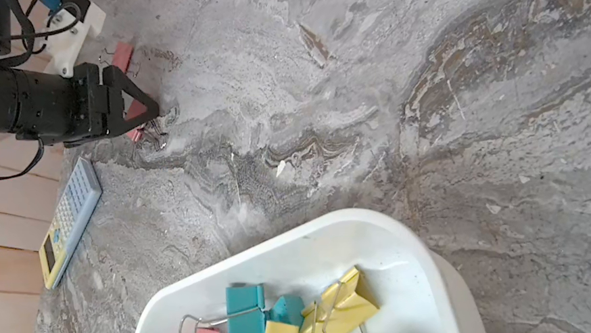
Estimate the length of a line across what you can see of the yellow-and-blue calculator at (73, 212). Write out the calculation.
Real span ≈ 17.4 cm
Opposite edges: (44, 281), (93, 167)
Apparent span = √((93 - 44)² + (281 - 167)²) = 124 px
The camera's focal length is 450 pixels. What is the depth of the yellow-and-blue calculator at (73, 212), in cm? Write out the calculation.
Depth = focal length · real span / apparent span = 450 · 17.4 / 124 = 63.1 cm
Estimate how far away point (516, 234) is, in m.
0.23
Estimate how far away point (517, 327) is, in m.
0.22
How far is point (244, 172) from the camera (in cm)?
39.6
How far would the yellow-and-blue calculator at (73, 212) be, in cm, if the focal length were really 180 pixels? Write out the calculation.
Depth = focal length · real span / apparent span = 180 · 17.4 / 124 = 25.3 cm
